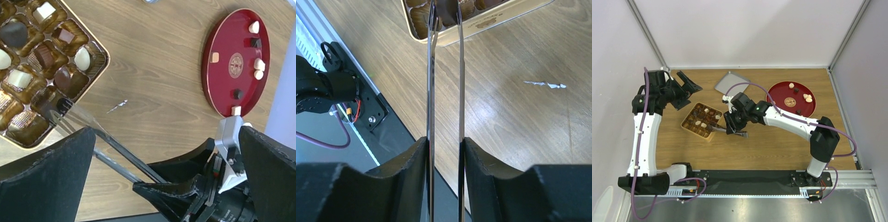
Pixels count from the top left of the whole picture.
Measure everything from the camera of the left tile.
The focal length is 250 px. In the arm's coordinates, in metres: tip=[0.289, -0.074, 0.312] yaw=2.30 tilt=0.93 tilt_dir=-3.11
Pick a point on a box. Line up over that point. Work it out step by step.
Box: at (91, 80)
Where the gripper would land: (37, 79)
Offset right in the image ≈ 0.069 m
Offset up in the image ≈ -0.005 m
Image right, in the arm's axes = (cos(yaw), sin(yaw)) = (cos(2.30), sin(2.30)) = (-0.666, 0.746)
Image up, in the arm's axes = (-sin(yaw), cos(yaw)) = (-0.746, -0.666)
Move = offset right · image right + offset up · image up = 0.069 · (-0.666, 0.746) + (-0.005) · (-0.746, -0.666) = (-0.042, 0.055) m
New position = tip + move = (0.289, -0.074) + (-0.042, 0.055) = (0.247, -0.019) m
Length of the move = √((-0.042)² + 0.055²) = 0.069 m
Lined up before moving (within 0.02 m)? 0.069 ≥ 0.02, so no
